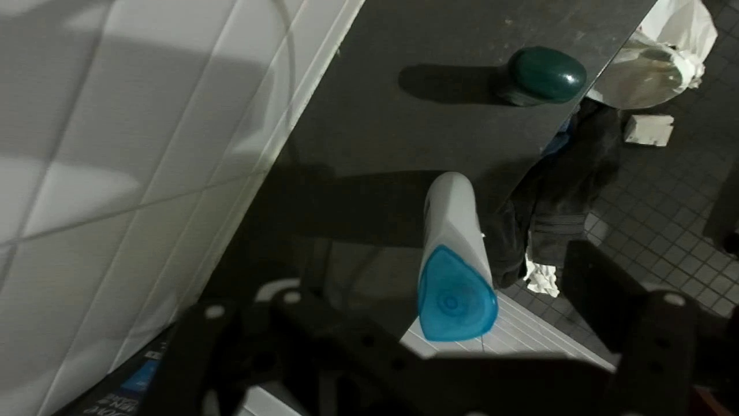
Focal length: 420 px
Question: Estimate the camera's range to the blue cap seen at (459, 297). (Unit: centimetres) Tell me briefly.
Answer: Maybe 20.1cm.

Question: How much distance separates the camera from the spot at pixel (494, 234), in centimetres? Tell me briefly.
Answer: That's 125.9cm.

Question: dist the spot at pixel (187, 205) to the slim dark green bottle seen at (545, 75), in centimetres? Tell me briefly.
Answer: Somewhere around 26.8cm.

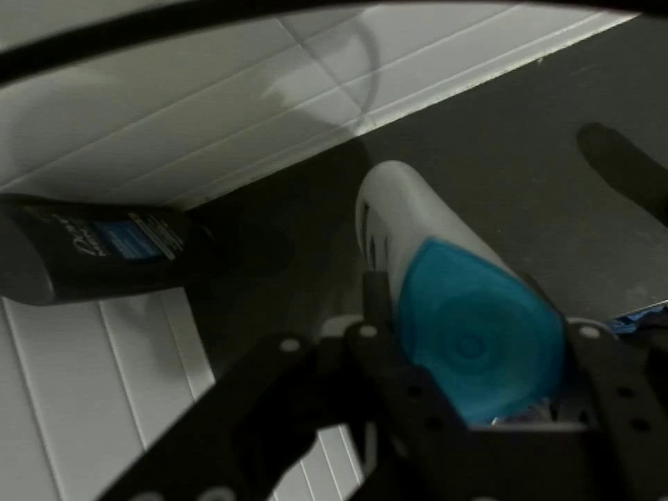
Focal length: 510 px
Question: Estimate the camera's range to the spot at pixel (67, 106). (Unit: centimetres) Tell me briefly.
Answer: Maybe 25.3cm.

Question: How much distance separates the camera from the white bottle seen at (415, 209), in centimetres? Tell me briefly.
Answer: That's 18.9cm.

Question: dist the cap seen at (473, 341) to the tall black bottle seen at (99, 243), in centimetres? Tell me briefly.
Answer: Somewhere around 29.8cm.

